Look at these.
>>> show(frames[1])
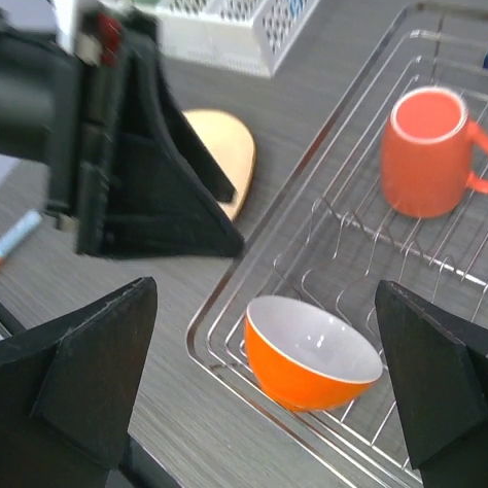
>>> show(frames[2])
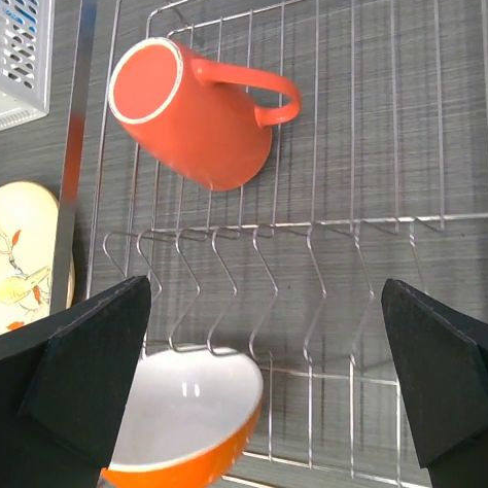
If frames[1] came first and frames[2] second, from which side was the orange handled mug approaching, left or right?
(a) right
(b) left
a
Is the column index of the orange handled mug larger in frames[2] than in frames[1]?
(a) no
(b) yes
a
